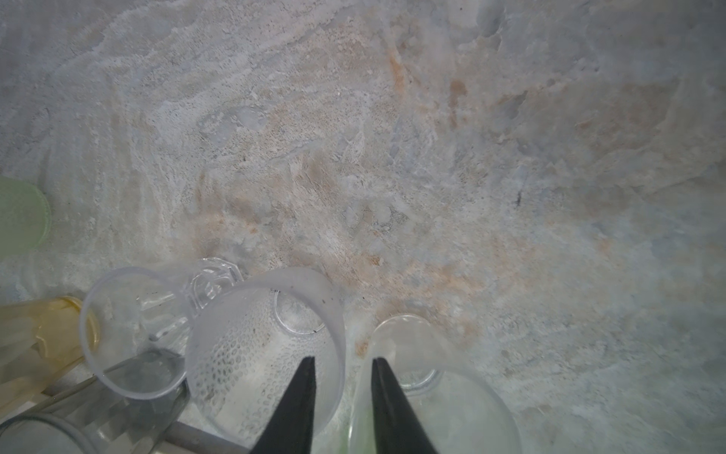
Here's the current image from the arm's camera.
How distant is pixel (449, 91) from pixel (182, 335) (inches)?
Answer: 10.4
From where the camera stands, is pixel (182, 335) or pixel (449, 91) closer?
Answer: pixel (449, 91)
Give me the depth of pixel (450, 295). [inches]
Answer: 7.2
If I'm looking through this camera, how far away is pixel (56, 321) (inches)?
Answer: 7.4
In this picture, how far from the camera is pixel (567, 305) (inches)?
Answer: 6.9
